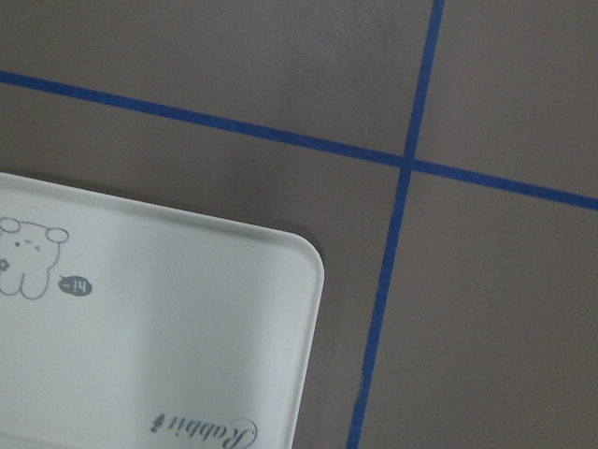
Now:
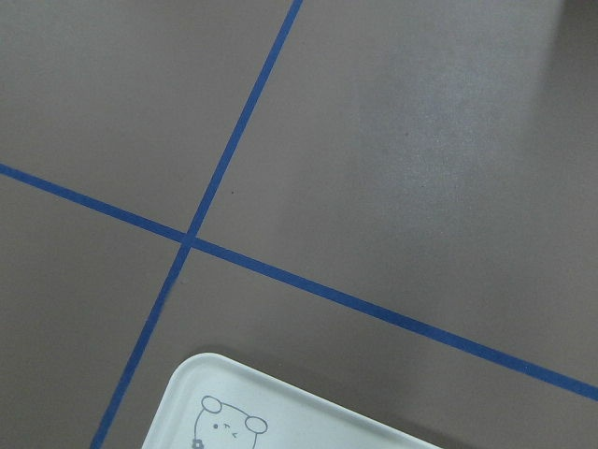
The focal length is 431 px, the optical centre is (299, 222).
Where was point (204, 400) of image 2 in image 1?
[2, 222]
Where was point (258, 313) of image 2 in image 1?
[42, 131]
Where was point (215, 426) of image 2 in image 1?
[17, 244]
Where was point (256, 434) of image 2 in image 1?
[59, 244]
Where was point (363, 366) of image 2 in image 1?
[155, 164]
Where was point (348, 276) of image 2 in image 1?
[130, 80]
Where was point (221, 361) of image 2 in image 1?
[10, 181]
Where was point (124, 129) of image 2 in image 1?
out of view
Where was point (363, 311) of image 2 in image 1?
[148, 112]
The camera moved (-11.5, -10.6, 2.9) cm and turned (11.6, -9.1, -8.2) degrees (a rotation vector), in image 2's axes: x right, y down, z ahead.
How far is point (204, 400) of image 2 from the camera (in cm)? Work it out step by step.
Same point in image 1: (2, 222)
Lens distortion: small
With the camera's turn undone = (2, 222) rotated by (-11.6, 9.1, 8.2) degrees = (88, 272)
Parallax in y = 272 - 400 = -128 px
Pixels from centre = 272 - 222 = 50 px
Depth = (focal length · move down - pixels from centre · move ahead) / parallax = (431 · (-10.6) - 50 · 2.9) / (-128) = (-4568.6 - 145) / (-128) = -4713.6 / (-128) = 36.8 cm
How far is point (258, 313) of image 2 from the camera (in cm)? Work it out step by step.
Same point in image 1: (42, 131)
Lens distortion: small
With the camera's turn undone = (42, 131) rotated by (-11.6, 9.1, 8.2) degrees = (141, 195)
Parallax in y = 195 - 313 = -118 px
Pixels from centre = 195 - 222 = -27 px
Depth = (focal length · move down - pixels from centre · move ahead) / parallax = (431 · (-10.6) - (-27) · 2.9) / (-118) = (-4568.6 - (-78.3)) / (-118) = -4490.3 / (-118) = 38.1 cm
